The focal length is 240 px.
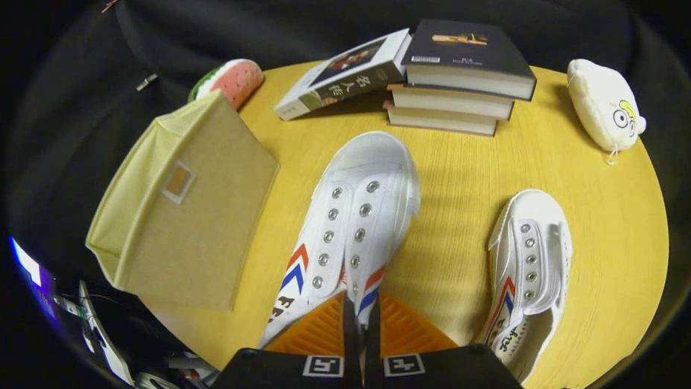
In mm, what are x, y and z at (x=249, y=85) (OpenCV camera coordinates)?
(-267, -336, 565)

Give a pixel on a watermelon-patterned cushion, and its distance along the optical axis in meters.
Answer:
(231, 80), 0.503 meters

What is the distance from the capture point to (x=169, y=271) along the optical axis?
0.191 metres

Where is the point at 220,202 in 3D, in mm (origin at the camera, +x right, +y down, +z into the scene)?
(-155, 11, 273)

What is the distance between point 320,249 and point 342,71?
321mm

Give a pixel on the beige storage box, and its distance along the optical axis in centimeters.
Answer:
(183, 206), 21.7 centimeters

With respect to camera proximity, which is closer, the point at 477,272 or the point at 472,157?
the point at 477,272

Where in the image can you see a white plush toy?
(603,102)

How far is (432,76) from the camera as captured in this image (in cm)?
26.4

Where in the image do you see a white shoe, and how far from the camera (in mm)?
(357, 214), 152 mm

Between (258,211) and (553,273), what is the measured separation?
37.4 centimetres

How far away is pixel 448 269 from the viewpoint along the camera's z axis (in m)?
0.235

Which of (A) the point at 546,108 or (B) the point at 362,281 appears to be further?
(A) the point at 546,108

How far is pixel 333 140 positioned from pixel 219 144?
190mm

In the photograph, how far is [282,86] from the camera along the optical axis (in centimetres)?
57.9

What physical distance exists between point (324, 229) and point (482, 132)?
29.6 cm

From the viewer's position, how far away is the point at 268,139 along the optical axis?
0.458 m

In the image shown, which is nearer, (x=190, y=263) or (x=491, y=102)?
(x=190, y=263)

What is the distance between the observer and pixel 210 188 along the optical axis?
255mm

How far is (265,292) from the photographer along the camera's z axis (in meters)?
0.290

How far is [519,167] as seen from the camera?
26.5cm

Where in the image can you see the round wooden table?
(594,229)
